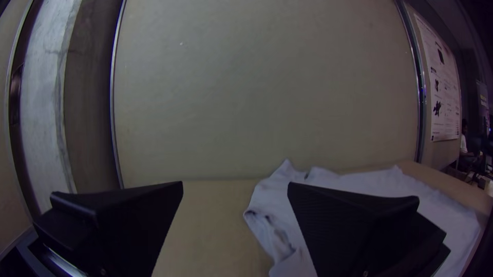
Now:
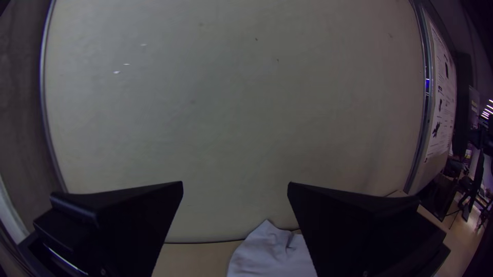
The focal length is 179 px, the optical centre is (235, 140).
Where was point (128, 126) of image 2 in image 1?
[185, 67]
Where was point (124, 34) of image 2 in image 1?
[187, 13]
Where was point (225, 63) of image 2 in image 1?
[252, 33]
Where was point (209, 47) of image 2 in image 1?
[242, 24]
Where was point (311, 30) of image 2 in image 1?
[307, 16]
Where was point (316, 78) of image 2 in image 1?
[313, 44]
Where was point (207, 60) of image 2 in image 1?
[241, 31]
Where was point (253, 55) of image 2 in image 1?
[269, 29]
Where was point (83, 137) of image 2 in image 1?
[146, 76]
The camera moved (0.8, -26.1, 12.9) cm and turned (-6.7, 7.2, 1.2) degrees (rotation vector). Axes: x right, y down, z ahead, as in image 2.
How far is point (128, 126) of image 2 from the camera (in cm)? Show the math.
Match in image 1: (185, 67)
Lens distortion: too large to triangulate
Estimated depth ≈ 34.2 cm
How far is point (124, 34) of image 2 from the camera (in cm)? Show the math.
Match in image 1: (187, 13)
Lens distortion: too large to triangulate
Estimated depth ≈ 27.7 cm
